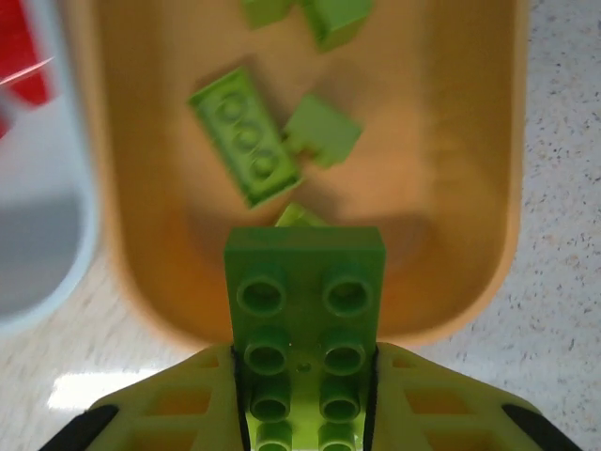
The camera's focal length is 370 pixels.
**Question:** Let me know the depth of point x=471, y=322.
**Answer:** 226 mm

**Question:** Order point x=346, y=190 and point x=135, y=430 by distance to the camera: which is closest?
**Answer:** point x=135, y=430

**Question:** Determine whether point x=255, y=61 is positioned at a distance of less than 400 mm from the camera. Answer yes or no.
**Answer:** yes

**Question:** Is point x=505, y=76 less than 200 mm away from where the picture was taken? Answer yes or no.
**Answer:** yes

**Question:** Checking: how far is point x=145, y=30 from my camera right now?
**Answer:** 168 mm

**Question:** What is the direct line distance between point x=505, y=76 and point x=471, y=322?
**Answer:** 146 mm

**Question:** Along the viewing direction, how far away is point x=58, y=57?
**Answer:** 126 mm

**Question:** Estimate the real-world distance between point x=255, y=61 and point x=58, y=57.
**Answer:** 92 mm

